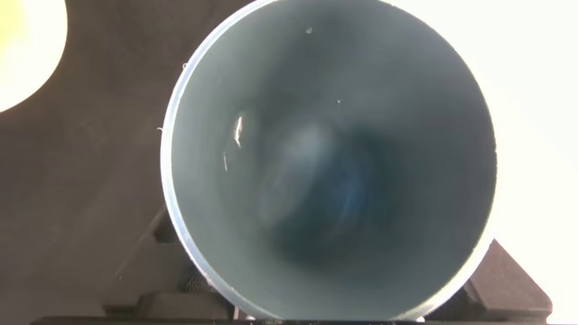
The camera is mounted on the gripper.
How far does the camera sit from the surface at x=76, y=128? Measure in inches.
8.0 inches
Need the closer of the surface at x=183, y=23 and the surface at x=37, y=167 to the camera.
the surface at x=37, y=167
What is the depth value of the surface at x=82, y=233? Measure in inches.
8.5 inches
